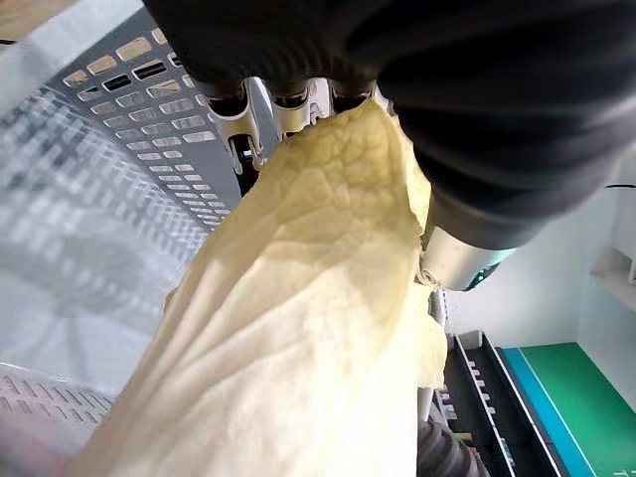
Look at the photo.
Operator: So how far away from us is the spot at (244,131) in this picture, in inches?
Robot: Approx. 5.3 in.
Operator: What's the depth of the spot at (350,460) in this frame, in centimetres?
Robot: Approx. 7.4 cm.
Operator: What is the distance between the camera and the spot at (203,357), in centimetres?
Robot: Approx. 7.9 cm.
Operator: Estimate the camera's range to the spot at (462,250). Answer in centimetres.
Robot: Approx. 8.6 cm.
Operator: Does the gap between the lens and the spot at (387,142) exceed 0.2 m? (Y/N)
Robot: N.
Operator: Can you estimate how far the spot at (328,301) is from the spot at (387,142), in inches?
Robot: Approx. 2.5 in.
